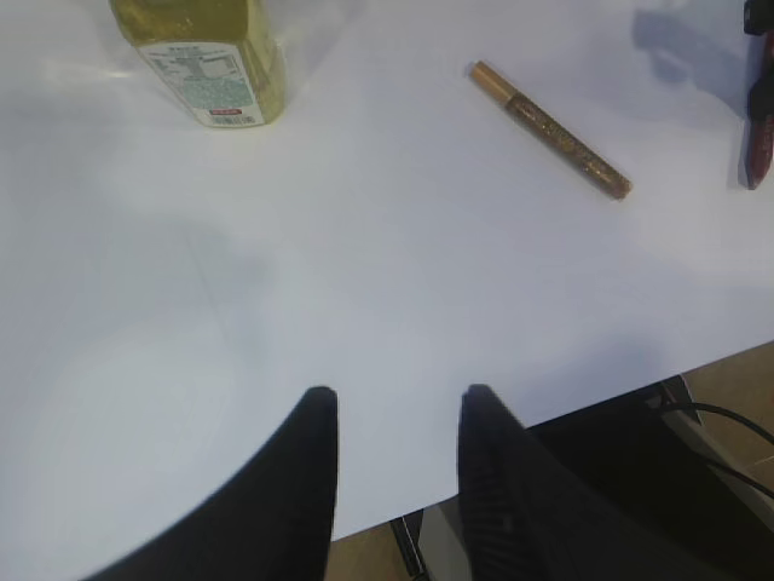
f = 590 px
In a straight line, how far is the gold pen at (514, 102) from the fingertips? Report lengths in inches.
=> Approx. 12.2 inches
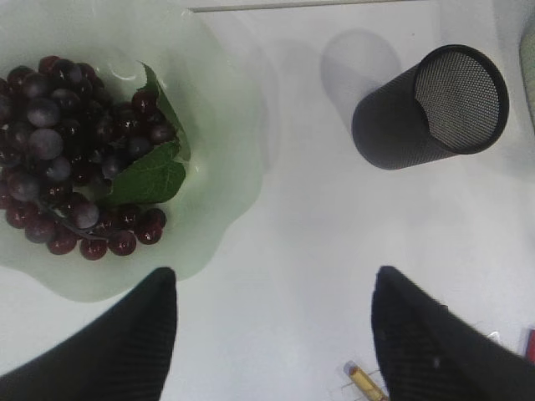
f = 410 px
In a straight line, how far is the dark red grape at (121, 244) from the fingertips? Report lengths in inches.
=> Approx. 8.0 inches
